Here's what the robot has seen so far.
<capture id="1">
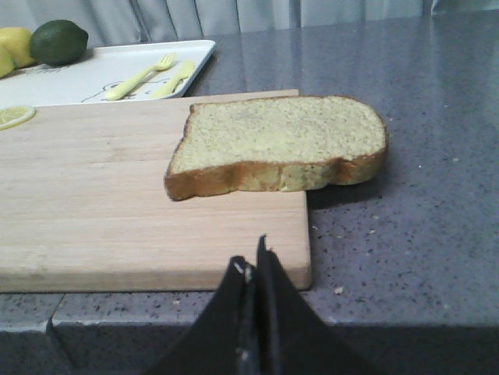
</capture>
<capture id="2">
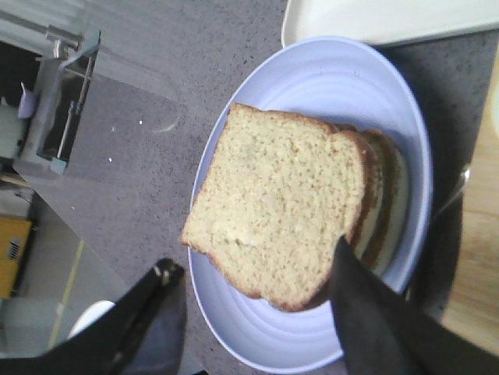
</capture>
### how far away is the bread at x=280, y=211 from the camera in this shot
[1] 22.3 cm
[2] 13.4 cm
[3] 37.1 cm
[1] 22.3 cm

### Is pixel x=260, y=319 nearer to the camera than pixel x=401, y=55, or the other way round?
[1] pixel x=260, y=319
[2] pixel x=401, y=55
[2] pixel x=401, y=55

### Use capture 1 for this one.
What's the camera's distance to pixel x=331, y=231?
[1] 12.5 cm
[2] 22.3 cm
[2] 22.3 cm

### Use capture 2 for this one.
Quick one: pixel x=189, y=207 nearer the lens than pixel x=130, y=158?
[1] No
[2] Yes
[2] Yes

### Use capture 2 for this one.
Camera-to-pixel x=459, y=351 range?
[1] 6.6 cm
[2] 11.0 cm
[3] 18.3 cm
[1] 6.6 cm

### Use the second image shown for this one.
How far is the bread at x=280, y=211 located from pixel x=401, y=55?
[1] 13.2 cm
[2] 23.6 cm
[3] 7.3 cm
[1] 13.2 cm

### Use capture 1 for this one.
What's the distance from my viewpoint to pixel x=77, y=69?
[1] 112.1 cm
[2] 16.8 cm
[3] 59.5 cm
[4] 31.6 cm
[3] 59.5 cm

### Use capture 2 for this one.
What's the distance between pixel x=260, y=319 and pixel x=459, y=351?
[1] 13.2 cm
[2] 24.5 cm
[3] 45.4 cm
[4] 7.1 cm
[2] 24.5 cm

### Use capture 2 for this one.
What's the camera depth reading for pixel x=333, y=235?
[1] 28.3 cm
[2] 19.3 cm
[2] 19.3 cm

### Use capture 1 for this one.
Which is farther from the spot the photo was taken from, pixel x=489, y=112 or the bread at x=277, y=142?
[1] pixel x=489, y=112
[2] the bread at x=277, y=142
[1] pixel x=489, y=112

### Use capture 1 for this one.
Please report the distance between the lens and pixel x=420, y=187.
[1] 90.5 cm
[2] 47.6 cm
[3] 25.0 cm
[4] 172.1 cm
[3] 25.0 cm

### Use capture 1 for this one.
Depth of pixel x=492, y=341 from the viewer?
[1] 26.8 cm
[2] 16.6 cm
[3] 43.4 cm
[2] 16.6 cm

